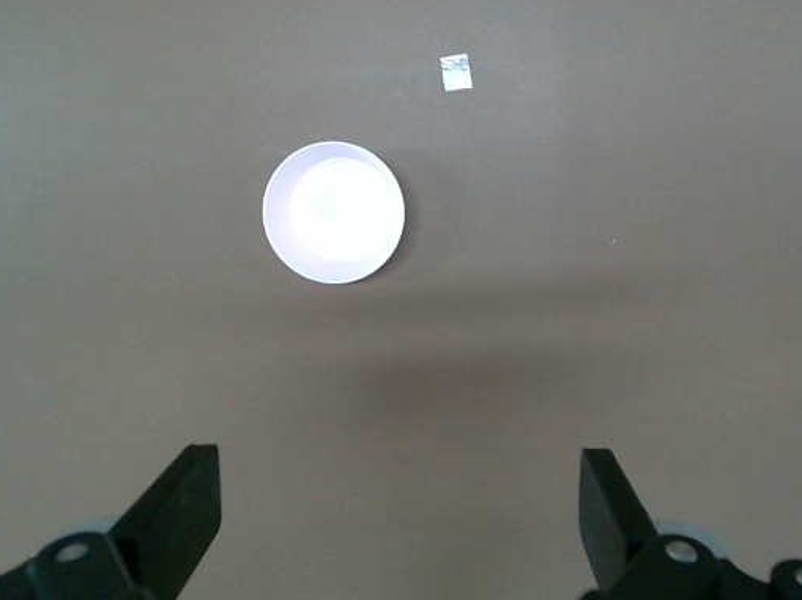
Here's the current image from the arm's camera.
### Tell me the horizontal and vertical moves to align the end effector with the small pale scrap.
right: 2.2cm; up: 17.1cm

### fingertips to the small pale scrap, forward component along the gripper's axis only?
about 38.3cm

